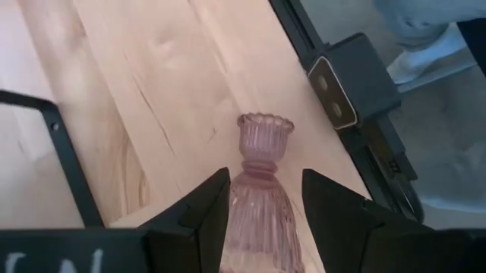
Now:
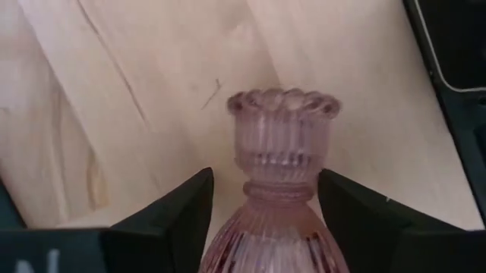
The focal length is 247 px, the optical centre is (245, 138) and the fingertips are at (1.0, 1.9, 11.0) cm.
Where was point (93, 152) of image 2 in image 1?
[143, 172]
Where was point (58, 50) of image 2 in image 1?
[129, 118]
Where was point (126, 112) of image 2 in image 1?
[164, 150]
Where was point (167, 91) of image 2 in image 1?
[186, 138]
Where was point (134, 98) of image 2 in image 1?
[167, 141]
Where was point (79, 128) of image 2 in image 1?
[137, 160]
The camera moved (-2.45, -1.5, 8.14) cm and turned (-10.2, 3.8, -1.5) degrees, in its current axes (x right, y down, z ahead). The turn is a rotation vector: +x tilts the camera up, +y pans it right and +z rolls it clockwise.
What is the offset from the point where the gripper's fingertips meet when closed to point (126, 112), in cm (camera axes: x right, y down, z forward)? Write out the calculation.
In image 1: (164, 150)
Lens distortion: small
Without the rotation = (164, 150) rotated by (10.2, -3.8, 1.5) degrees = (145, 103)
Parallax in x = 145 - 126 = 19 px
Pixels from centre = 145 - 245 = -100 px
Depth = (focal length * move right - pixels from centre * move ahead) / parallax = (247 * (-2.45) - (-100) * 8.14) / 19 = (-605.15 - (-814)) / 19 = 208.85 / 19 = 11.0 cm
Right of the camera = (x - centre x) * depth / focal length = (126 - 245) * 11.0 / 247 = -5.3 cm
Down from the camera = (y - centre y) * depth / focal length = (112 - 138) * 11.0 / 247 = -1.2 cm
From the fingertips = (right, down, depth) - fingertips = (-5.3, -1.2, 11.0) - (1.0, 1.9, 11.0) = (-6.3, -3.1, 0.0) cm
Is that point where the fingertips would close? no
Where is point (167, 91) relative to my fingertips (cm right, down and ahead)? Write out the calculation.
In image 1: (186, 138)
Lens distortion: small
Without the rotation = (186, 138) rotated by (10.2, -3.8, 1.5) degrees = (168, 91)
Parallax in x = 168 - 167 = 1 px, too small to triangulate
Depth ≈ 10.4 cm
Right of the camera = (x - centre x) * depth / focal length = (167 - 245) * 10.4 / 247 = -3.3 cm
Down from the camera = (y - centre y) * depth / focal length = (91 - 138) * 10.4 / 247 = -2.0 cm
From the fingertips = (right, down, depth) - fingertips = (-3.3, -2.0, 10.4) - (1.0, 1.9, 11.0) = (-4.3, -3.9, -0.6) cm
Is that point where the fingertips would close? no
